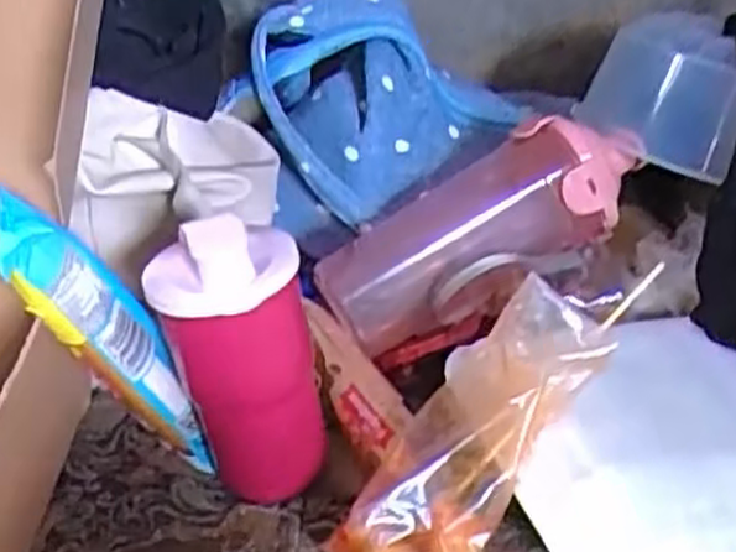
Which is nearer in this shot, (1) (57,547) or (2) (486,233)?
(1) (57,547)

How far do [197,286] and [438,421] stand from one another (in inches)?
5.27

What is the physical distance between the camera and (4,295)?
491 mm

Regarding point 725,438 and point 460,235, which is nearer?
point 725,438

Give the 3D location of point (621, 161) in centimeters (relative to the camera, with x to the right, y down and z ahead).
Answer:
(16.0, -7.2, 59.8)

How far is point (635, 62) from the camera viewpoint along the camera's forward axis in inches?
24.84

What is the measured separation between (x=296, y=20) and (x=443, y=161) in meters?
0.144

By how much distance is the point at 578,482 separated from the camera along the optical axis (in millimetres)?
434

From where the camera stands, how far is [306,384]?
0.507 meters

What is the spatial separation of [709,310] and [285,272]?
0.241m

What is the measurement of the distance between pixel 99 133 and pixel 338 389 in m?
0.214

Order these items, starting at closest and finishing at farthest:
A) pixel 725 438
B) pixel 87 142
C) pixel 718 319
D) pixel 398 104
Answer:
pixel 725 438, pixel 718 319, pixel 87 142, pixel 398 104

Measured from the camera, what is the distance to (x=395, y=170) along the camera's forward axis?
2.187ft

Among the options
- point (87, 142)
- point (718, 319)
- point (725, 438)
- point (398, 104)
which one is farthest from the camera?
point (398, 104)

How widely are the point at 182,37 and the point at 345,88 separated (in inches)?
5.66

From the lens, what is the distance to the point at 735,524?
0.427 metres

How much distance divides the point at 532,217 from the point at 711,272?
0.379ft

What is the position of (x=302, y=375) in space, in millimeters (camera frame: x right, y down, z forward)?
(-34, 52, 500)

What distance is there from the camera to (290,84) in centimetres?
68.8

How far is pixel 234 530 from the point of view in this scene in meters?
0.498

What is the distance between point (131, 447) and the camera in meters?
0.532

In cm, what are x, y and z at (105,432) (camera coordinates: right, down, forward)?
(-15.1, 9.0, 54.6)

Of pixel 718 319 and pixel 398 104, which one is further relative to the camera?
pixel 398 104
